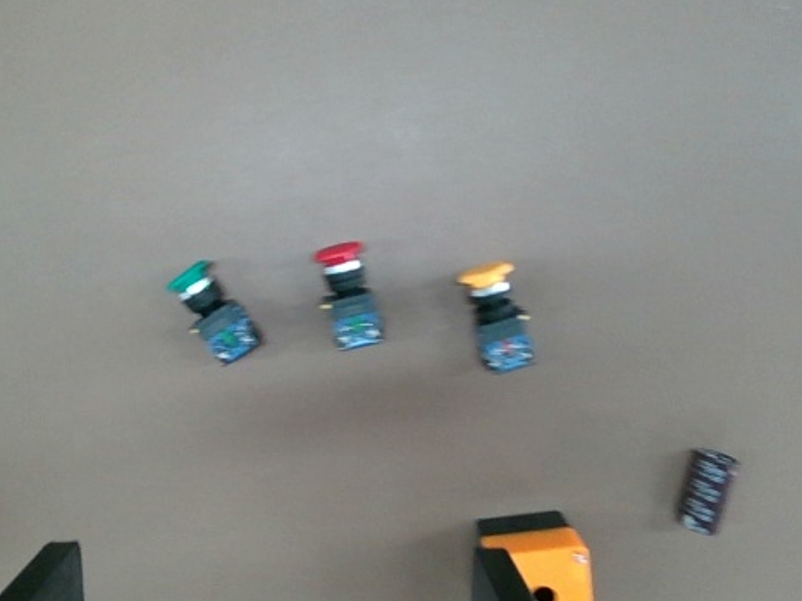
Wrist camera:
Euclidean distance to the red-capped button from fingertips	13.8 in
